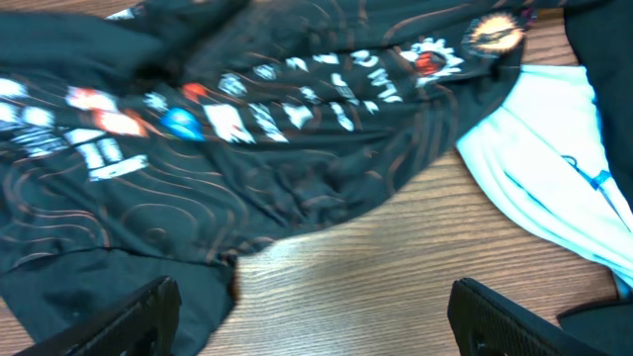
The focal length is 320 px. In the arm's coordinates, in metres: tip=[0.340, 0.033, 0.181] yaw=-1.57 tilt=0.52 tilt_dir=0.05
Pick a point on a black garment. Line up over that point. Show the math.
Black garment: at (205, 139)
Spot straight below the gripper: (321, 236)
Offset right in the picture ≈ -0.106 m
Offset up in the picture ≈ 0.086 m
Picture right, in the arm's axes = (cos(yaw), sin(yaw)) = (cos(-1.57), sin(-1.57)) = (0.001, -1.000)
Picture up, in the arm's axes = (-sin(yaw), cos(yaw)) = (1.000, 0.001)
Move = offset right × picture right + offset up × picture up = -0.106 × (0.001, -1.000) + 0.086 × (1.000, 0.001) = (0.086, 0.106) m
New position = tip + move = (0.340, 0.033) + (0.086, 0.106) = (0.426, 0.139) m
Length of the move = √(0.086² + 0.106²) = 0.136 m
Lined up before moving (within 0.02 m)? 0.136 ≥ 0.02, so no
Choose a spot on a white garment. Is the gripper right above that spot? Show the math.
White garment: at (532, 149)
Spot straight below the gripper: (321, 236)
Offset right in the picture ≈ 0.174 m
Offset up in the picture ≈ 0.073 m
Picture right, in the arm's axes = (cos(yaw), sin(yaw)) = (cos(-1.57), sin(-1.57)) = (0.001, -1.000)
Picture up, in the arm's axes = (-sin(yaw), cos(yaw)) = (1.000, 0.001)
Move = offset right × picture right + offset up × picture up = 0.174 × (0.001, -1.000) + 0.073 × (1.000, 0.001) = (0.073, -0.174) m
New position = tip + move = (0.340, 0.033) + (0.073, -0.174) = (0.413, -0.141) m
Length of the move = √(0.073² + (-0.174)²) = 0.189 m
Lined up (within 0.02 m)? 0.189 ≥ 0.02, so no
